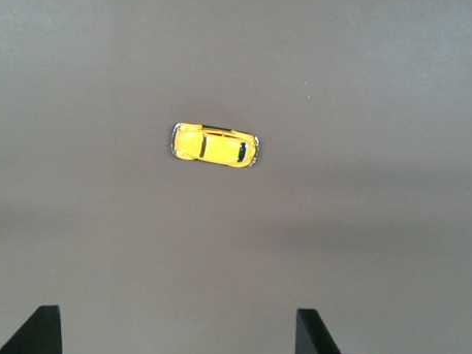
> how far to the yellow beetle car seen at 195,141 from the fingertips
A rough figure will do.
about 35cm
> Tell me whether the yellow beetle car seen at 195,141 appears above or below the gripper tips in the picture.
above
